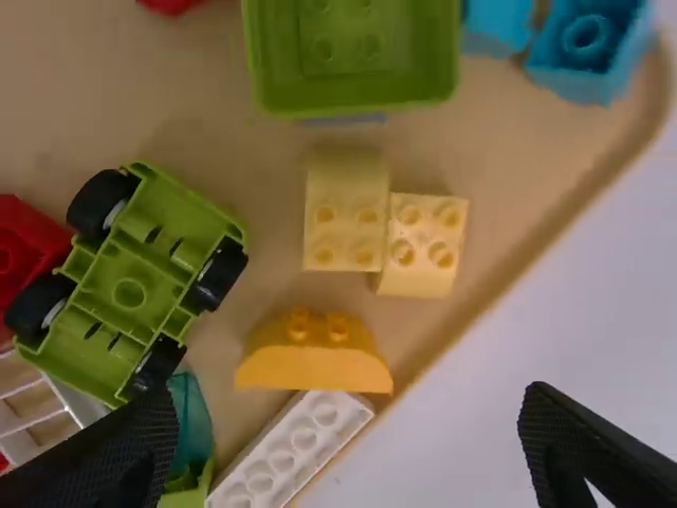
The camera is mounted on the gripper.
The blue block at x=586, y=53 and the light yellow block at x=426, y=224: which one is farther from the gripper's fingertips? Return JSON.
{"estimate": "blue block"}
is the pale yellow studded block at x=349, y=179 close enough for the fingertips if they can only reach 5 centimeters? Return JSON.
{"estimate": false}
